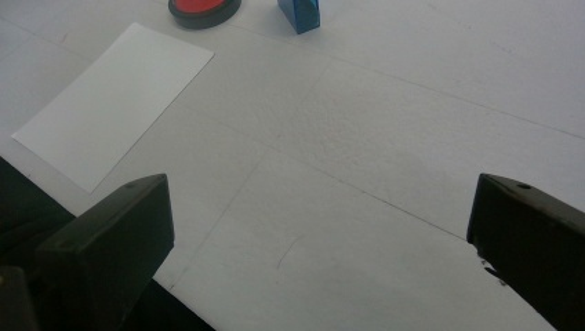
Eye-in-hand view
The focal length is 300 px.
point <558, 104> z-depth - 190mm.
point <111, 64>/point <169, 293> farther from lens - Point <111, 64>.
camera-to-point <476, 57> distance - 216mm.
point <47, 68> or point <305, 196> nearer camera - Point <305, 196>.
